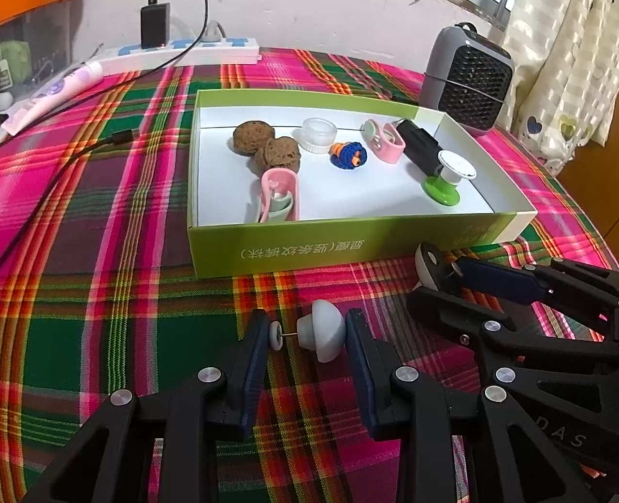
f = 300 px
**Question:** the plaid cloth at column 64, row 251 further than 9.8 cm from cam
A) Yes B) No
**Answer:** A)

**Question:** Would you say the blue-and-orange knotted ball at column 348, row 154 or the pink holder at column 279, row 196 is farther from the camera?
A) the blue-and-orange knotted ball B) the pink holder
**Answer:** A)

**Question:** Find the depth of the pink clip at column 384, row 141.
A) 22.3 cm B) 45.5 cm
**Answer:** A)

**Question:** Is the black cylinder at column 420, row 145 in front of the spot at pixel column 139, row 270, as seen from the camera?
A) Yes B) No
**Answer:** B)

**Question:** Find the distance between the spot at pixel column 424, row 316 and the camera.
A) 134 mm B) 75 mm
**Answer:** A)

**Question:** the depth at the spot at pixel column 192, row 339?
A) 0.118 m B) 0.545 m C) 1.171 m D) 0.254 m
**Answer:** A)

